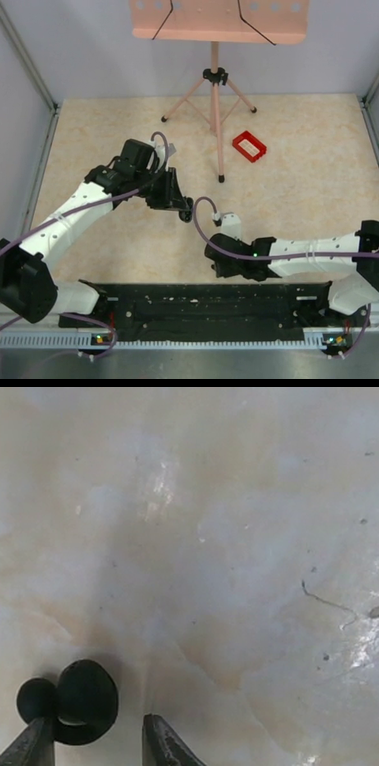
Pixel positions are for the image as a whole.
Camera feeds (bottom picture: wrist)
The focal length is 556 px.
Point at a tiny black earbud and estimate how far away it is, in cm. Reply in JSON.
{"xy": [73, 699], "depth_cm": 14.9}
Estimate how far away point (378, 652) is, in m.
0.14
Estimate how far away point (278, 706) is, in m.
0.14
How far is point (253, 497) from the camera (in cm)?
13.0
